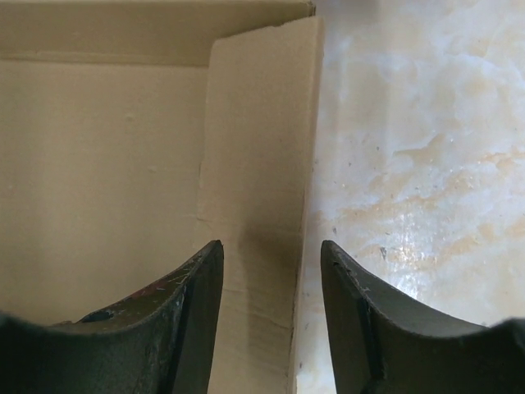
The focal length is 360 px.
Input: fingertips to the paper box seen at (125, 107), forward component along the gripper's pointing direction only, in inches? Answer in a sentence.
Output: Depth-wise, along the approach, the paper box seen at (125, 107) lies in front of the fingers by 4.2 inches.
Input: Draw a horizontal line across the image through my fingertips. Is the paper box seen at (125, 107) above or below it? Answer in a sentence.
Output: The paper box seen at (125, 107) appears above the fingertips in the image.
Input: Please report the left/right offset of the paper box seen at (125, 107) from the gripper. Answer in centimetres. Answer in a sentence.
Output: The left-right offset of the paper box seen at (125, 107) with respect to the end effector is 9.3 centimetres left.
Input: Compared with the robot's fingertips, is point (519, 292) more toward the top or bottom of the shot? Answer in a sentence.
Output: Point (519, 292) is closer to the bottom edge than the robot's fingertips.
